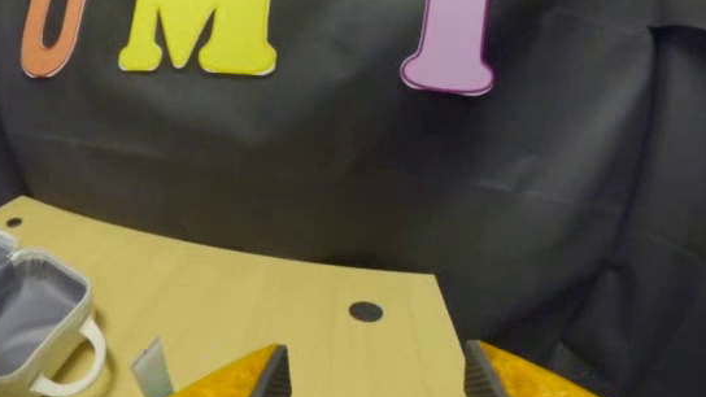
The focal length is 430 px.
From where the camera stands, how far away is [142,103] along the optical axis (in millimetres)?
717

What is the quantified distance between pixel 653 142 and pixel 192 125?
2.959ft

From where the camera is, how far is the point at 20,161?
30.03 inches

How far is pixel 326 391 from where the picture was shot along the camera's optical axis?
0.476m

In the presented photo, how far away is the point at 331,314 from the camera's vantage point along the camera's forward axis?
0.644 meters

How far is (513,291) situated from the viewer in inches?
32.31

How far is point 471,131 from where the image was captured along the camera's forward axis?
0.716 metres

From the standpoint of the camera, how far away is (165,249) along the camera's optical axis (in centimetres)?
75.6

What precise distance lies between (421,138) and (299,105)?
0.217 m

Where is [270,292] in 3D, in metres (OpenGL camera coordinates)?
(-0.136, -0.174, -0.681)

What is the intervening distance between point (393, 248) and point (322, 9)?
1.645 feet

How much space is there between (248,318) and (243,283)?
10.4 centimetres

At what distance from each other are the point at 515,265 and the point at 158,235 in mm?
723

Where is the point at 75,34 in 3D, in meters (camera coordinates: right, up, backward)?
(-0.570, 0.386, -0.680)

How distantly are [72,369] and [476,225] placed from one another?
28.13 inches

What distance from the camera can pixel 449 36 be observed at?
25.93 inches

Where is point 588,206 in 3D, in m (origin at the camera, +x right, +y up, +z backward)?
(0.476, -0.015, -0.772)

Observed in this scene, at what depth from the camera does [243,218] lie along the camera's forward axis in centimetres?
78.1
